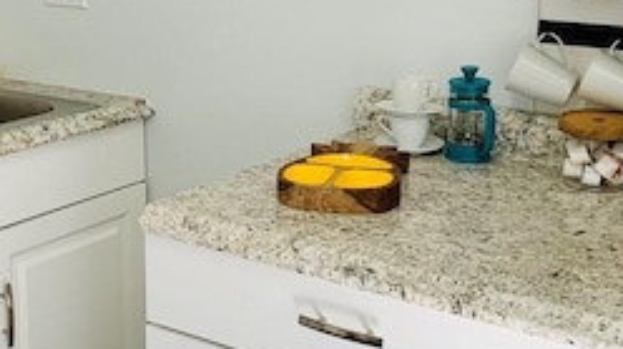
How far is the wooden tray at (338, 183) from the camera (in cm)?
181.6
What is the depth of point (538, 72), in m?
2.035
